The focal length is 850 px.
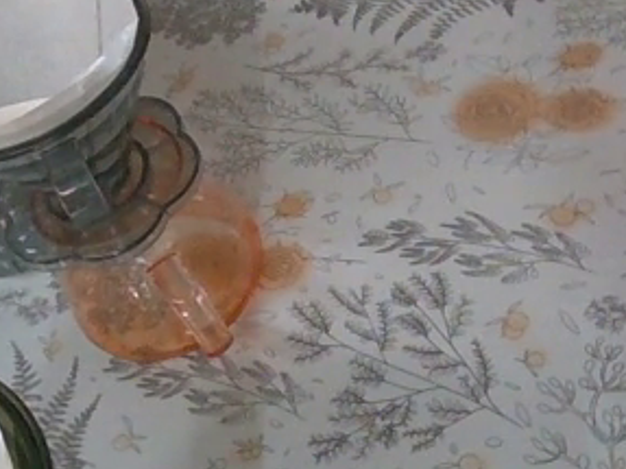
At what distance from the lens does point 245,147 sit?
49.1 centimetres

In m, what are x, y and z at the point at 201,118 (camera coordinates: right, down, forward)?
(-0.068, -0.070, 0.514)

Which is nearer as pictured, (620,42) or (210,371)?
(210,371)

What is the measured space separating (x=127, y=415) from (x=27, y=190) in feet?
0.425

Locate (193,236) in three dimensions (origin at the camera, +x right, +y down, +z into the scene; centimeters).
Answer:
(-6.4, 0.1, 44.7)

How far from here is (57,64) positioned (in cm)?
33.8

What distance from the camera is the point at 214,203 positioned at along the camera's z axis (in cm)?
44.9

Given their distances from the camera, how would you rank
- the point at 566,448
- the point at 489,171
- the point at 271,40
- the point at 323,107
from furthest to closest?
the point at 271,40 → the point at 323,107 → the point at 489,171 → the point at 566,448

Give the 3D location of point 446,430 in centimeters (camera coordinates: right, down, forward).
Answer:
(5.5, 8.3, 36.5)

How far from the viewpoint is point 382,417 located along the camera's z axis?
37.6cm

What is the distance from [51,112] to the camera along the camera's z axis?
0.924 ft

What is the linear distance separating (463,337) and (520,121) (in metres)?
0.129

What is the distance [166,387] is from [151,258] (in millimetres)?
88

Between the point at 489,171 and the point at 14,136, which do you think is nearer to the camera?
the point at 14,136

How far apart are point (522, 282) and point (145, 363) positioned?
185 millimetres

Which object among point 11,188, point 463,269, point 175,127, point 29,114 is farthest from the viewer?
point 463,269

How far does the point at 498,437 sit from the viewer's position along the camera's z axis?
14.13 inches

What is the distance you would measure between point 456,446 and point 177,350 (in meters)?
0.140

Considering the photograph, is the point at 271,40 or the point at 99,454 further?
the point at 271,40

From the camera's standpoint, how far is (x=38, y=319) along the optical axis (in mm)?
454

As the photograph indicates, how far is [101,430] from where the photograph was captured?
40.6 cm

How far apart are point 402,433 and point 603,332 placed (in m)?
0.096

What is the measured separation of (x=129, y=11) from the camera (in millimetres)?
298
